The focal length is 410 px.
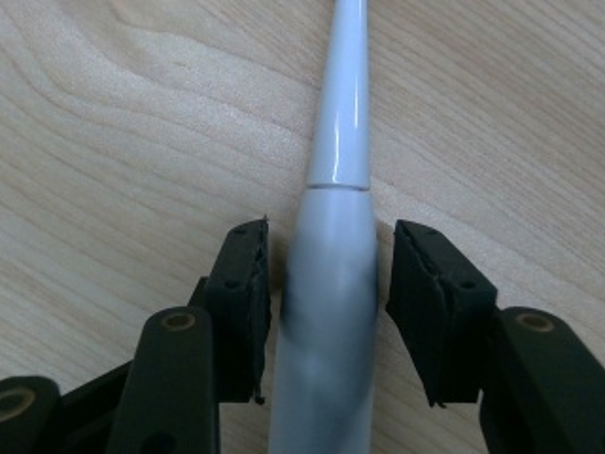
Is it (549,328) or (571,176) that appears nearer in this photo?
(549,328)

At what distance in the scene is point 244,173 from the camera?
11.3 cm

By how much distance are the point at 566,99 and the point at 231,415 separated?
128 millimetres

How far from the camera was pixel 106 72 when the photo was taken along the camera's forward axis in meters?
0.112

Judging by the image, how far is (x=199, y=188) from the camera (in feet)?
0.370

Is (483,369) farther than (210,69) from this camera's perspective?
No

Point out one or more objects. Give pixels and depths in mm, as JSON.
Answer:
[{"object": "toothbrush", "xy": [331, 263], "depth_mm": 84}]

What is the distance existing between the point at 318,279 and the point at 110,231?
0.207 feet

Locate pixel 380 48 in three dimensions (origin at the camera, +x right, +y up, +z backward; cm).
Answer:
(2.2, 5.0, -11.4)

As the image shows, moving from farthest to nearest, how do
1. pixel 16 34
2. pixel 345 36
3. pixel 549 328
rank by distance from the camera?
1. pixel 16 34
2. pixel 345 36
3. pixel 549 328

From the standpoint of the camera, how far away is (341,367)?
83mm

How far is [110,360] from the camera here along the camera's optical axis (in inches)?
4.40

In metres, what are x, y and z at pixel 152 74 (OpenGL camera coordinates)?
(-0.041, 0.042, -0.112)

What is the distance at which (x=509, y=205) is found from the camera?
0.116m

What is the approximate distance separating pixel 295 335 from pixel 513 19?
0.345 ft

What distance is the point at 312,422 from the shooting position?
83mm

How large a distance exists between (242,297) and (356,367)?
31mm

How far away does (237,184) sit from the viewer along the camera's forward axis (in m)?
0.113
